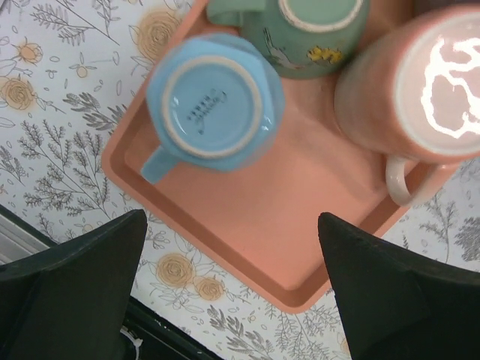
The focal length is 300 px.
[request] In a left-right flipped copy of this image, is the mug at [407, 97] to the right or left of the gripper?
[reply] Left
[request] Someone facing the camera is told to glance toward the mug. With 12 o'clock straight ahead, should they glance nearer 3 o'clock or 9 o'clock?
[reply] 9 o'clock
